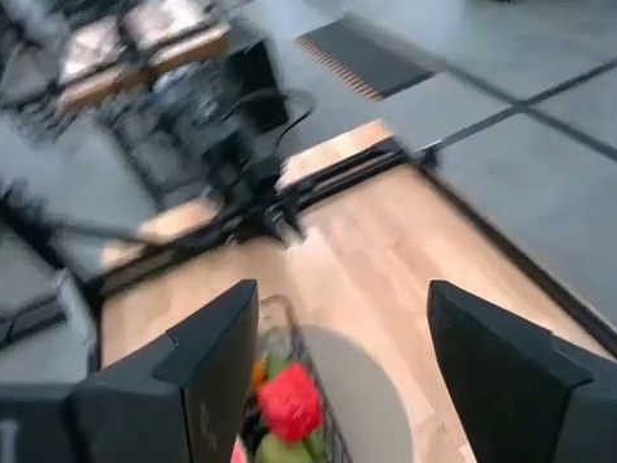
Find the true width of the red pepper at (289, 399).
~69 mm
Okay, the basket at (280, 329) versus the red pepper at (289, 399): which one's closer to the camera?
the red pepper
